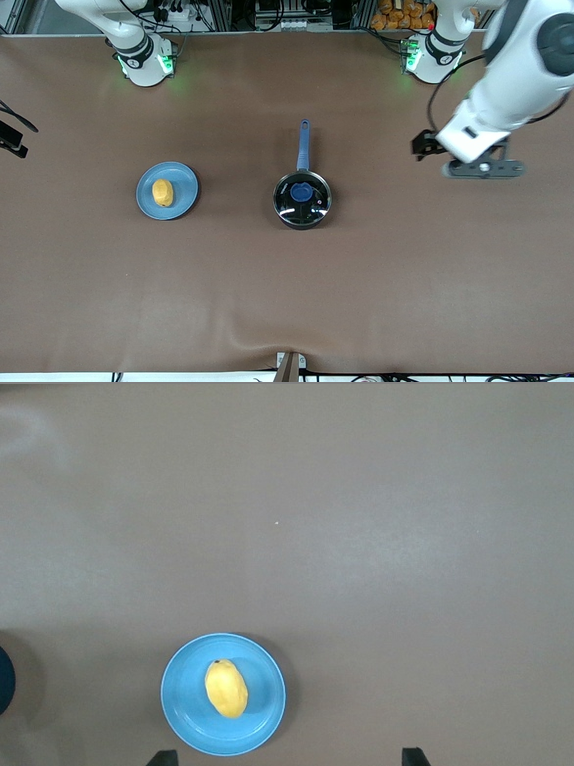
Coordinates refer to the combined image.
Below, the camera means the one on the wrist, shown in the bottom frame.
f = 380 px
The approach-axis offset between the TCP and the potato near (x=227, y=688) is 38 centimeters.
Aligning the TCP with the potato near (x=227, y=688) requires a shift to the left.
